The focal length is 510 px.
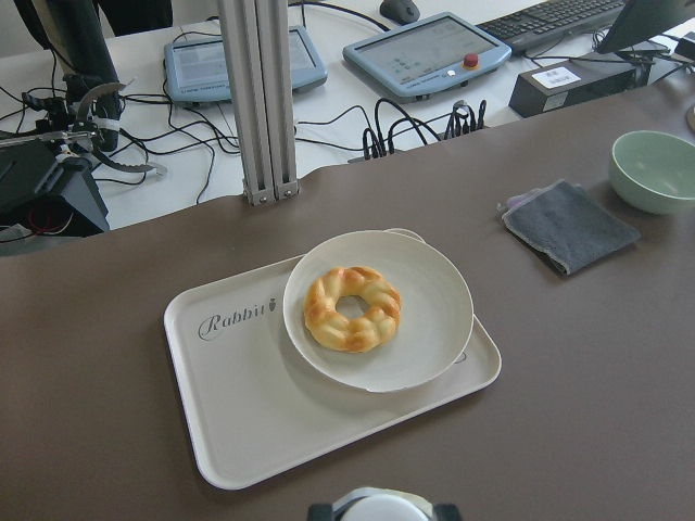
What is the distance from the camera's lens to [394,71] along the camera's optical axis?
3.432ft

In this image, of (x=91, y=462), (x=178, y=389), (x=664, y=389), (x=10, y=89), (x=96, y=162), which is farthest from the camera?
(x=10, y=89)

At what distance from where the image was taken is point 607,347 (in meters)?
0.591

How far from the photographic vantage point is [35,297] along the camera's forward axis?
23.16 inches

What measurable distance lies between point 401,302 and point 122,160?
596 mm

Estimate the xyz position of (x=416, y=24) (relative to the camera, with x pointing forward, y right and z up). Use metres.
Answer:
(1.177, 0.159, 0.558)

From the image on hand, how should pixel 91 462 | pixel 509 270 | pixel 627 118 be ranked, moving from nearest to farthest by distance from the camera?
pixel 91 462, pixel 509 270, pixel 627 118

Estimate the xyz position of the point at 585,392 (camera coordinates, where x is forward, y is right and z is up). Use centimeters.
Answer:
(55.1, 25.9, -14.1)

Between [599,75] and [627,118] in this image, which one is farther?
[599,75]

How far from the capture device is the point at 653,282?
66.0 centimetres

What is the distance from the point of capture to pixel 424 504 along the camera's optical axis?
164 mm

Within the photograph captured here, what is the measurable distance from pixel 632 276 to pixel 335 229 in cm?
39.8

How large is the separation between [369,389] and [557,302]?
0.899 ft

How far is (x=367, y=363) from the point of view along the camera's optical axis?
0.547 metres

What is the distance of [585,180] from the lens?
0.796m

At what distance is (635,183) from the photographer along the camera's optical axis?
2.322ft

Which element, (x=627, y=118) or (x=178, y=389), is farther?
(x=627, y=118)

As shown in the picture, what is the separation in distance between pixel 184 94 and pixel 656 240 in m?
0.856

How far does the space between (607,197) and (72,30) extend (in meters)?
0.928

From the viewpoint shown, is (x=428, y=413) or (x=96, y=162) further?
(x=96, y=162)

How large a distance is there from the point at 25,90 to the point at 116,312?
75.5 cm

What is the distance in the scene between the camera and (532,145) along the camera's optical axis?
0.849 metres

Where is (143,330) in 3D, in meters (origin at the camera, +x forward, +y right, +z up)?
(0.570, -0.230, -0.076)
